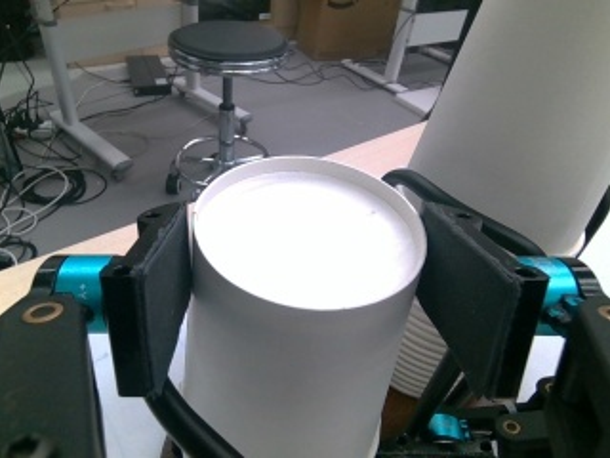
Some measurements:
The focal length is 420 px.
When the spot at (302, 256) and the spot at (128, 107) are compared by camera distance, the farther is the spot at (128, 107).
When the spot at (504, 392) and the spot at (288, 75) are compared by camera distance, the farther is the spot at (288, 75).
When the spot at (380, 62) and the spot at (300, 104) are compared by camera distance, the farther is the spot at (380, 62).
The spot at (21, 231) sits 4 feet from the camera.
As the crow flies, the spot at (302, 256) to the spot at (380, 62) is 9 feet.
